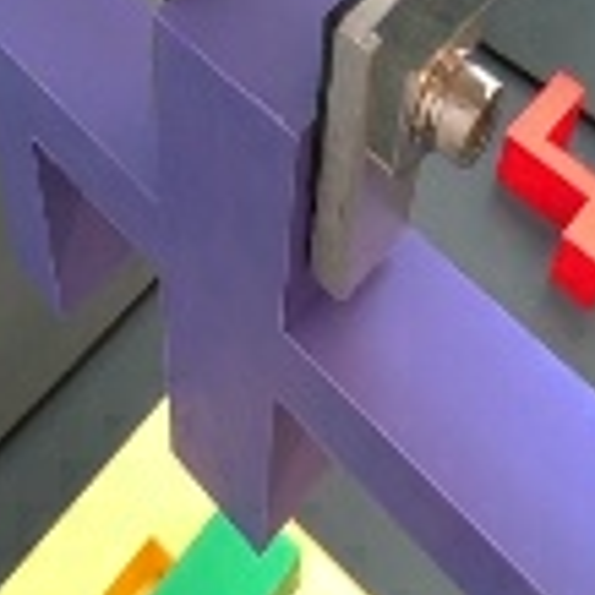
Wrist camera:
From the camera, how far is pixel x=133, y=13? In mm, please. 187
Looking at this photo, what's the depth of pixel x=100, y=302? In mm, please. 498
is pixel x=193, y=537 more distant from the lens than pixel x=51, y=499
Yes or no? no
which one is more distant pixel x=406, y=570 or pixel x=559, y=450 pixel x=406, y=570
